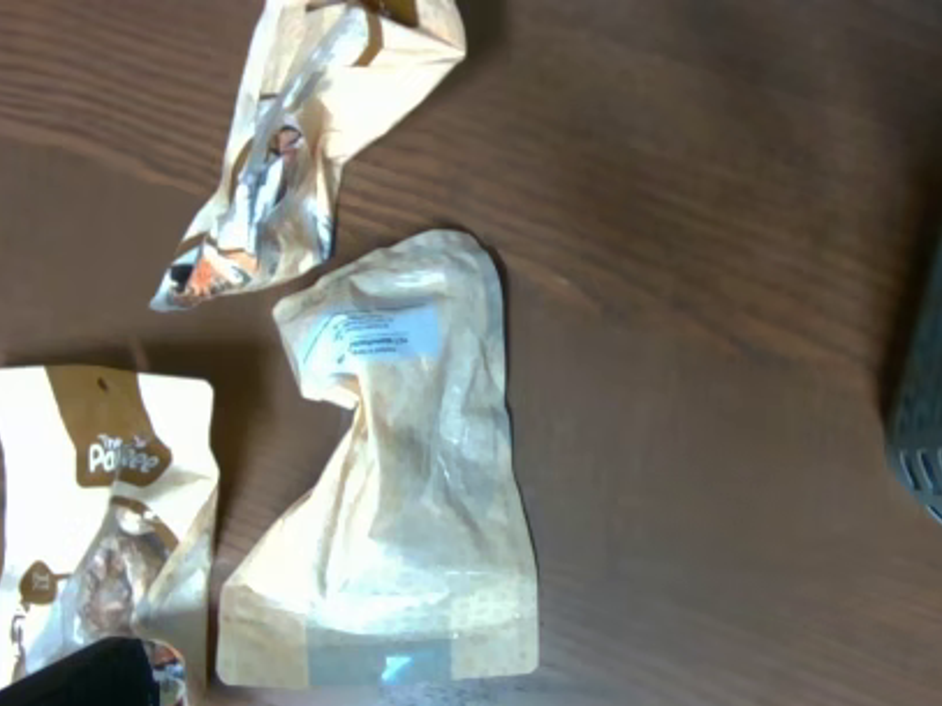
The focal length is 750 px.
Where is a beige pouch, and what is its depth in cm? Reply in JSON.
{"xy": [350, 61], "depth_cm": 34.9}
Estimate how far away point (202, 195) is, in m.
0.410
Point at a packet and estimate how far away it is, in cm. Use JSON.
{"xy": [380, 591], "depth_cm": 35.8}
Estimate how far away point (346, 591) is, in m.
0.355
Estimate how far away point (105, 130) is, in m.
0.416
